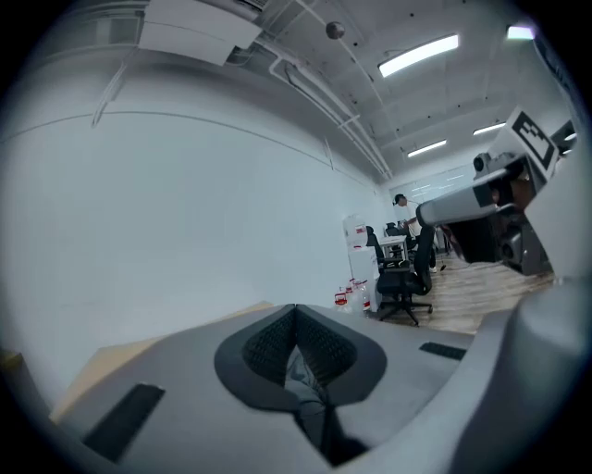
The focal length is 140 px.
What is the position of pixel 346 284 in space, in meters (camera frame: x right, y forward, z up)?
(0.711, 1.824, -0.679)

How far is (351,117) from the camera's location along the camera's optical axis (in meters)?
1.73

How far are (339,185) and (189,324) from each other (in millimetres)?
2475

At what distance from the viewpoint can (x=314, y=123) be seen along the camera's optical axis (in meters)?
2.12

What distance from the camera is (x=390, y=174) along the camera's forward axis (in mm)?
4092

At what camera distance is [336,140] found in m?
2.59

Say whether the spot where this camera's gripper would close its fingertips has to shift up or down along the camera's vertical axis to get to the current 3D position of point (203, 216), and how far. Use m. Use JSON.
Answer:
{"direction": "up", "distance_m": 0.178}

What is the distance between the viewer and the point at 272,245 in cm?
111.2

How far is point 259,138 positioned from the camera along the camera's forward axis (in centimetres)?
117.8

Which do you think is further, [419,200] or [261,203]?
[419,200]

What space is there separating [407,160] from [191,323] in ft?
21.68

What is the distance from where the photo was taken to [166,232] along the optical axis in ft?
2.05

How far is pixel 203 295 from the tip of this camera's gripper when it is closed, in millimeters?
874

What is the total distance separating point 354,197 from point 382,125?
274.7 centimetres

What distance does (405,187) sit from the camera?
421.1 cm

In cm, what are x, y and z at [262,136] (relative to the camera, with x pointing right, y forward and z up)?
(-32.9, 120.6, 99.2)

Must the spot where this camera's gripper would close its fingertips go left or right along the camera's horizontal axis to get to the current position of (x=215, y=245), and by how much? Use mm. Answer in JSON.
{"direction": "left", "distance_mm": 514}

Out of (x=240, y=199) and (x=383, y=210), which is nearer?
(x=240, y=199)

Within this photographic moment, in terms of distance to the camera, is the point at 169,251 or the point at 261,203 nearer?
the point at 169,251

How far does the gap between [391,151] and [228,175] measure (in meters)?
5.68

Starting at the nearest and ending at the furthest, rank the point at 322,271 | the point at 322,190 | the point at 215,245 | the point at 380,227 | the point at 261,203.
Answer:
the point at 215,245 → the point at 261,203 → the point at 322,271 → the point at 322,190 → the point at 380,227

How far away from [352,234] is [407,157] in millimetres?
4788

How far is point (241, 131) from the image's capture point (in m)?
1.05

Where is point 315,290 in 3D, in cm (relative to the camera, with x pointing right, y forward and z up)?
(21.3, 138.3, -56.2)

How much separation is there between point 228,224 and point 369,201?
3.46 meters

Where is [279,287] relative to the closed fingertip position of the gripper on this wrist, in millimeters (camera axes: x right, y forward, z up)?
(-133, 982, -365)

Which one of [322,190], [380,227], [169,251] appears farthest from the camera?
[380,227]
